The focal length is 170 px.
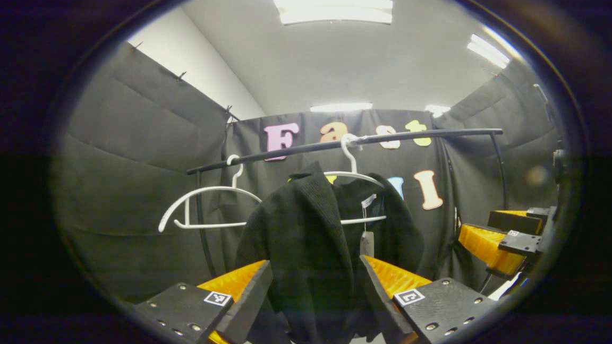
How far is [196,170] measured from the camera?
46.1cm

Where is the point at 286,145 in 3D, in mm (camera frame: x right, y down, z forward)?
(-142, -223, 1222)

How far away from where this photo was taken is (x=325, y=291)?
0.176 metres

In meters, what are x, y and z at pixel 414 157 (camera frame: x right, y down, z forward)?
(0.726, -0.116, 0.970)

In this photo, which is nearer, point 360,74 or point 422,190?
point 422,190

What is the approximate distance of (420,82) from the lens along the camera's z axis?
174.3 centimetres

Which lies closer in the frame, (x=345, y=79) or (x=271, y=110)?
(x=345, y=79)

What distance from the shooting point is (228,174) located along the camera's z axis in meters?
1.159

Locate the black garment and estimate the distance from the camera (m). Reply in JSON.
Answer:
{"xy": [314, 235], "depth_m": 0.205}

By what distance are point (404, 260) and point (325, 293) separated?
0.184 metres

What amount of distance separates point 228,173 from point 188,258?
0.734 metres

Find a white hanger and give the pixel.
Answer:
(353, 174)

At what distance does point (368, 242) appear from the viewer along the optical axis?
312mm

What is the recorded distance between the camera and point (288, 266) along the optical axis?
188 mm

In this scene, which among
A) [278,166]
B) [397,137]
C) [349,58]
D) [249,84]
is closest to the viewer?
[397,137]

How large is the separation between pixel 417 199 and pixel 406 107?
2335mm

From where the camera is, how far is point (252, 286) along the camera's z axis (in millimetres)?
91

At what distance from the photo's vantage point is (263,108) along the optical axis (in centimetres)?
301.4

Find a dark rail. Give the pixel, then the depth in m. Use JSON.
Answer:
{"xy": [314, 148], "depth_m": 0.372}

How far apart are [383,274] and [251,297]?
0.099m
